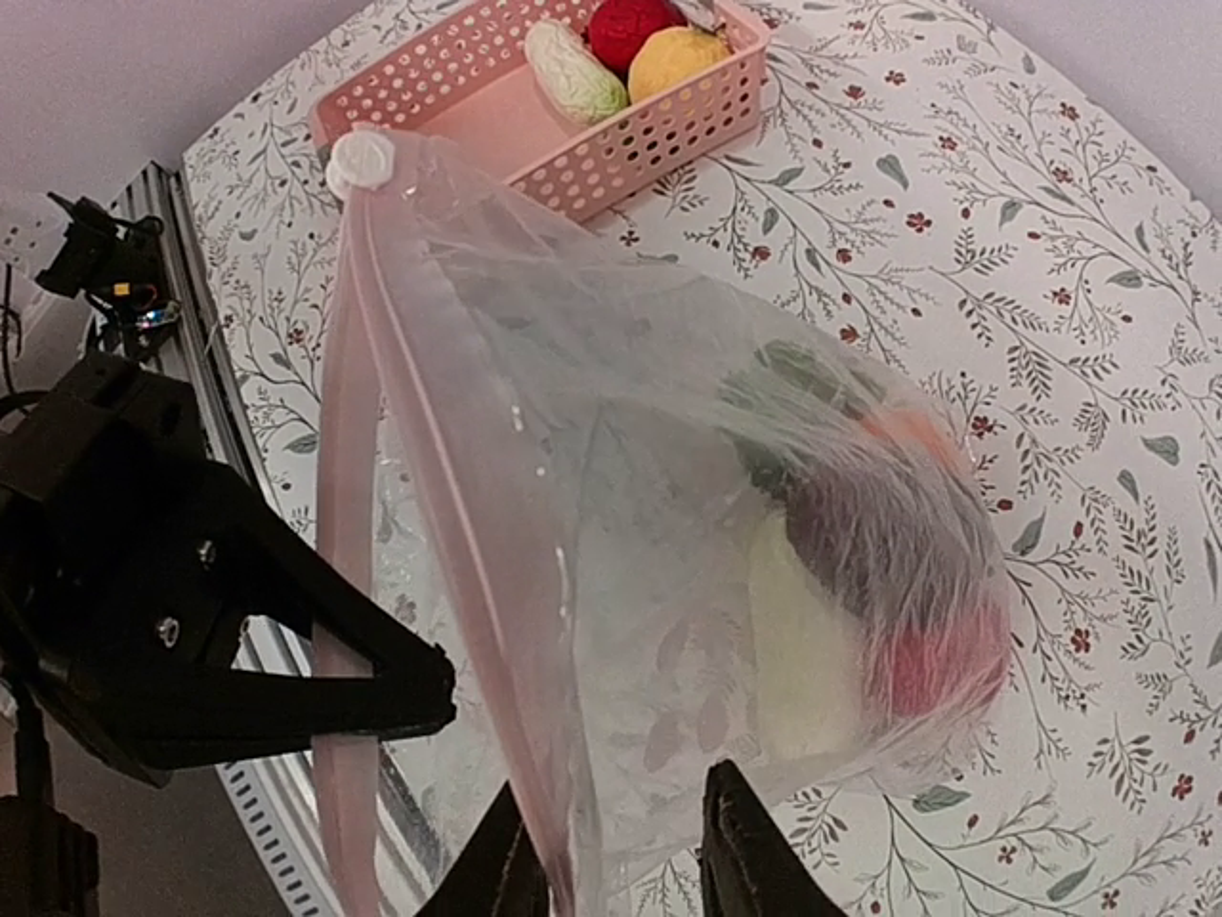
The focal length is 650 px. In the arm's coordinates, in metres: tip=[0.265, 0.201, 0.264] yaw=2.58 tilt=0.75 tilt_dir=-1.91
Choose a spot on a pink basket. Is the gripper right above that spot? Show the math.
Pink basket: at (640, 132)
Spot straight below the gripper: (719, 681)
Error right in the image ≈ -0.019 m
Error up in the image ≈ 0.316 m
Image right, in the arm's axes = (cos(yaw), sin(yaw)) = (cos(2.58), sin(2.58)) = (-0.846, 0.533)
Image up, in the arm's axes = (-sin(yaw), cos(yaw)) = (-0.533, -0.846)
Move = error right · image right + error up · image up = -0.019 · (-0.846, 0.533) + 0.316 · (-0.533, -0.846) = (-0.152, -0.277) m
Target = tip + move = (0.265, 0.201) + (-0.152, -0.277) = (0.113, -0.076) m
Length of the move = √((-0.152)² + (-0.277)²) = 0.316 m
Lined up (within 0.02 m)? 0.316 ≥ 0.02, so no
